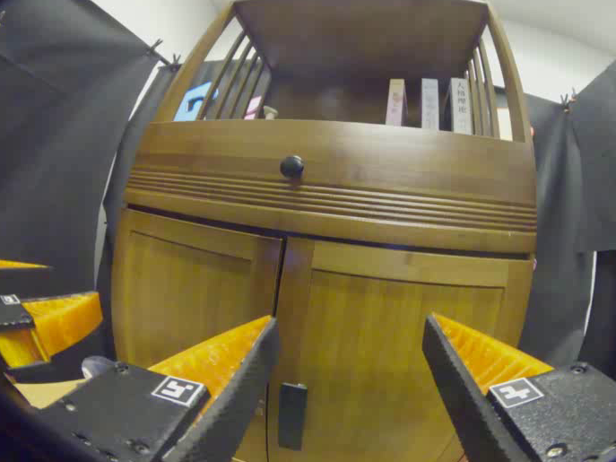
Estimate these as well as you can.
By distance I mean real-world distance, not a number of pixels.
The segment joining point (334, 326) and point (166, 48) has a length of 176.6 cm.
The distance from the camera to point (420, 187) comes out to 28.2 cm.
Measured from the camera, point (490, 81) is 43.1 cm away.
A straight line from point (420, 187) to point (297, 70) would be 78.4 cm long.
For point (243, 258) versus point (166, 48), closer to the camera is point (243, 258).
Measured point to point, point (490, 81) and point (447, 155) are 36.8 cm apart.
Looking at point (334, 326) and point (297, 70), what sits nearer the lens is point (334, 326).
